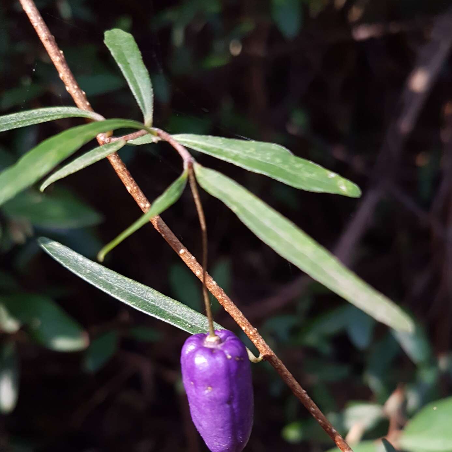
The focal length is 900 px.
From the look of it, the elongated purple fruit is one hundred sixty millimetres from the camera.
The photo places the lance-shaped leaf at (299, 248) at a depth of one hundred thirty-seven millimetres.
Based on the photo, the length of the lance-shaped leaf at (299, 248) is estimated at forty-one millimetres.
